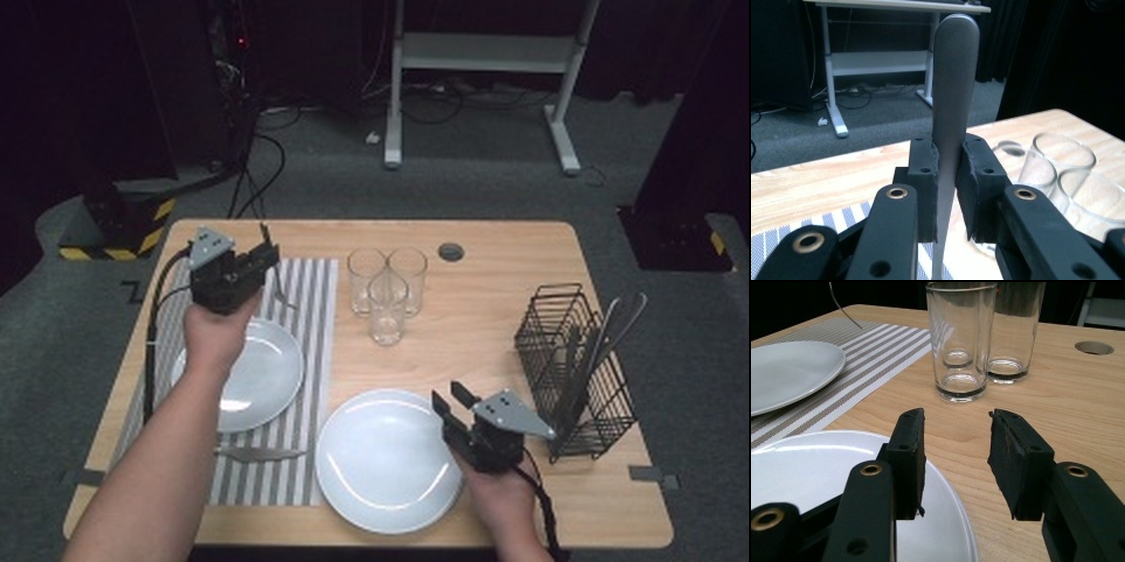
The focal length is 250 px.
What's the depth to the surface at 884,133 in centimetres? Roughly 155 cm.
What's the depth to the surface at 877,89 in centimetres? Roughly 208 cm.
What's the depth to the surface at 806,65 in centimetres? Roughly 131 cm.
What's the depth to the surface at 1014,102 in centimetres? Roughly 154 cm.
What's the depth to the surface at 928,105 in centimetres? Roughly 195 cm.
